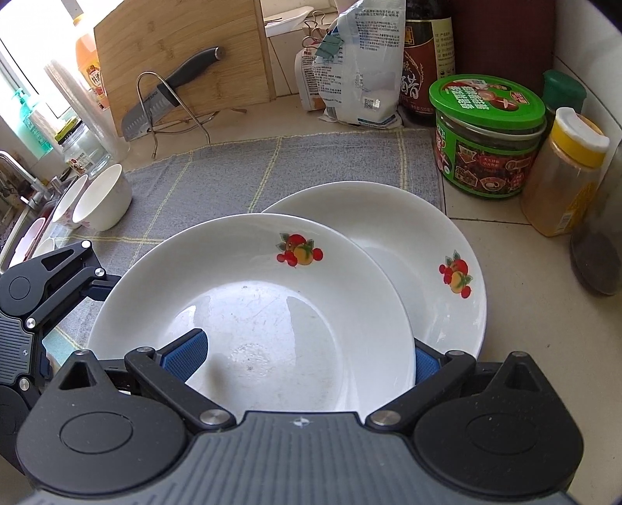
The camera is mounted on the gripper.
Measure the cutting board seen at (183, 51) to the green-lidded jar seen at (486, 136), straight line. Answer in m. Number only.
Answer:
0.372
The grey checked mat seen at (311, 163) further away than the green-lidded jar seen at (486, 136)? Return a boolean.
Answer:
True
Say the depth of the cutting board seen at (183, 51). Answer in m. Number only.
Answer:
0.285
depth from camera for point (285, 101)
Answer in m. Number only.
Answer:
0.394
